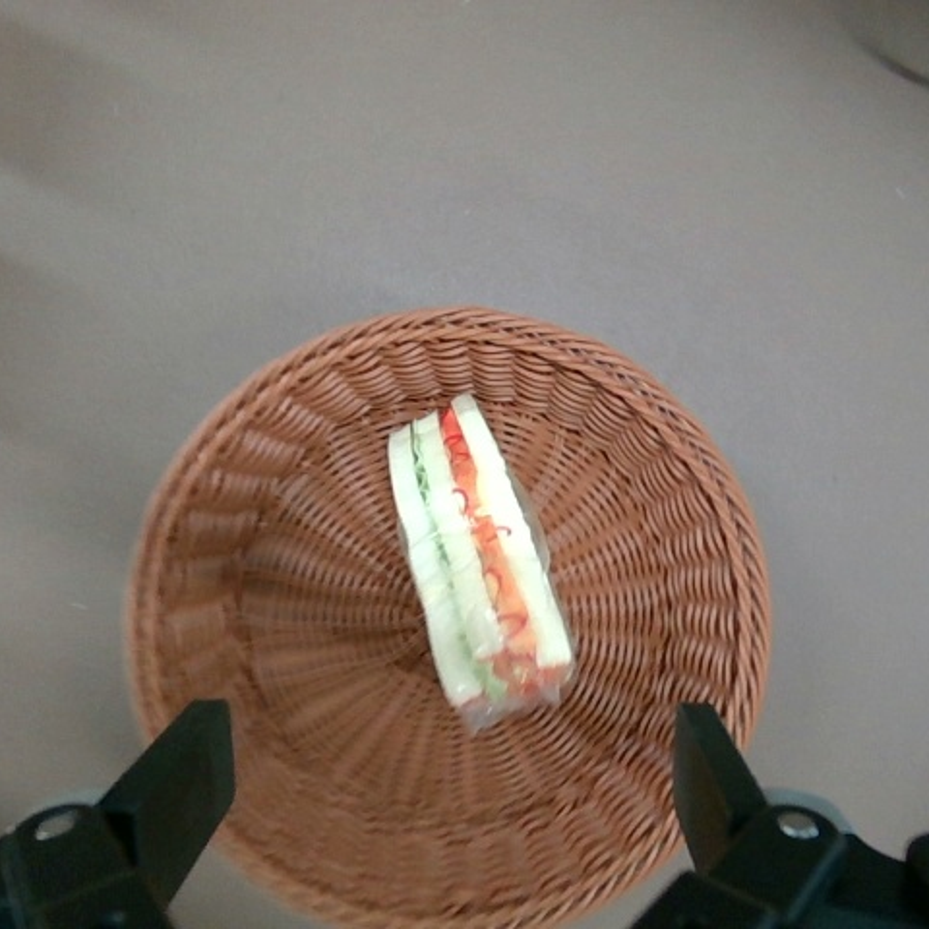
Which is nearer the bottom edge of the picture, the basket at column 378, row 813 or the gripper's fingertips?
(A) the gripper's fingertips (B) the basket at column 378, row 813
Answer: (B) the basket at column 378, row 813
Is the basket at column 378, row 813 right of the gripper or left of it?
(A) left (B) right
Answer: (A) left
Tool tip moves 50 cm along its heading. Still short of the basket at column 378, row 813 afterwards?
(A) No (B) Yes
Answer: (A) No
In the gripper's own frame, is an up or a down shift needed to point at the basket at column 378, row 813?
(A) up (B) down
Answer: (B) down
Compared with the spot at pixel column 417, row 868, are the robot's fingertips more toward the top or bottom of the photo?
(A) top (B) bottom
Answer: (A) top
